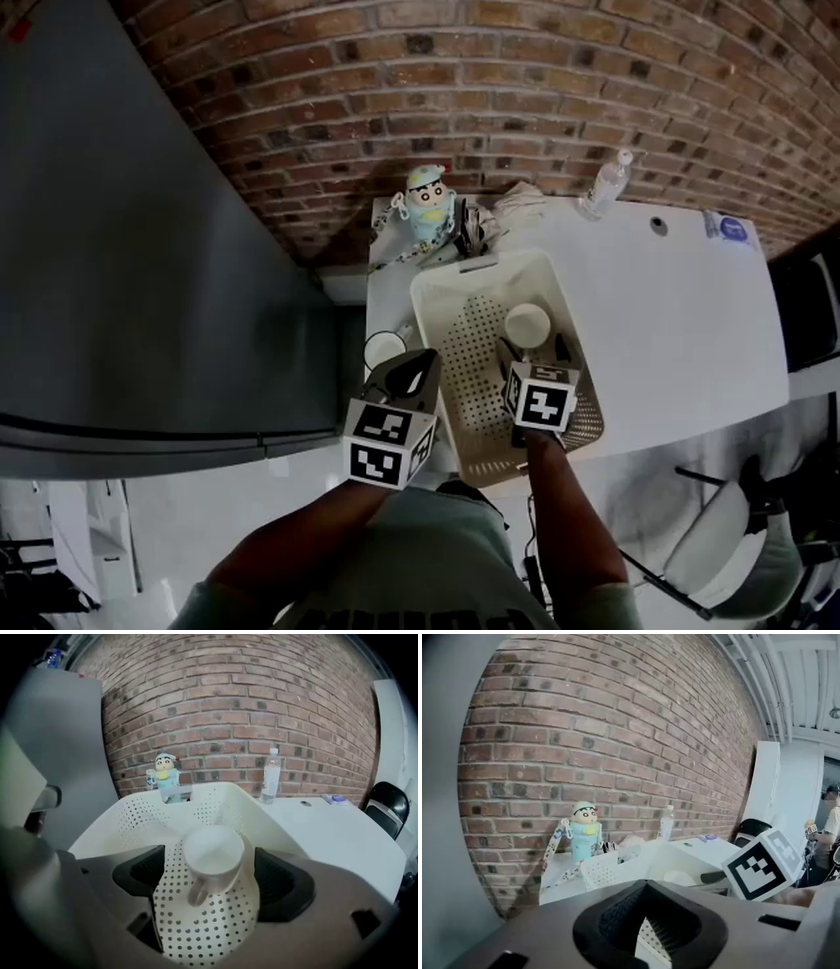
Input: Tell me: the spot at (673,763) or the spot at (636,868), which is nearer the camera?
Output: The spot at (636,868)
Input: Is the spot at (735,756) less than 20 inches from the camera?
Output: No
Input: Tell me which of the spot at (722,751) and the spot at (556,809) sits nearer to the lens.
Output: The spot at (556,809)
Input: Work out how far the spot at (735,756) is from the spot at (722,751).
Output: Approximately 11.1 inches
